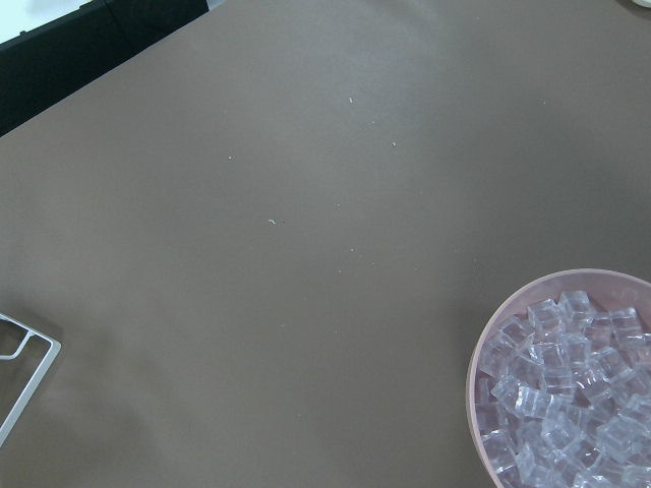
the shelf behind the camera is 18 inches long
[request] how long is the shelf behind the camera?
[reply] 18 inches
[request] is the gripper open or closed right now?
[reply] i can't tell for sure, since the gripper's fingers aren't clearly visible in the photo.
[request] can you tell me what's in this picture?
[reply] a brownish-grey surface with small specks on it, a round pink container of clear cubes at the lower right, part of a pale frame-like object at the left edge and something black in the top left corner.
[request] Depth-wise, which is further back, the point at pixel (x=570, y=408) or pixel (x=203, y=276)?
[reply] pixel (x=203, y=276)
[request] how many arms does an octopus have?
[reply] eight arms
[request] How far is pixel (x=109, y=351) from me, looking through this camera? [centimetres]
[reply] about 43.2 cm
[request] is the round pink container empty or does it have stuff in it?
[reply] it has lots of clear cubes in it.
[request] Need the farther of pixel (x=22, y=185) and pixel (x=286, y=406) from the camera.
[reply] pixel (x=22, y=185)
